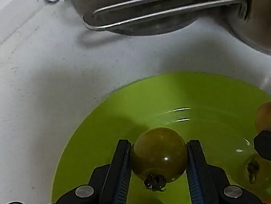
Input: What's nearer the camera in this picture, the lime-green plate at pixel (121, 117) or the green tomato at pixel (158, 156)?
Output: the green tomato
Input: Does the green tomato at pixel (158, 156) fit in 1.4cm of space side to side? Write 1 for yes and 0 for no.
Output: 0
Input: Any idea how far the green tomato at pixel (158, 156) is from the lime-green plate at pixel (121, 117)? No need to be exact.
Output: approximately 10cm
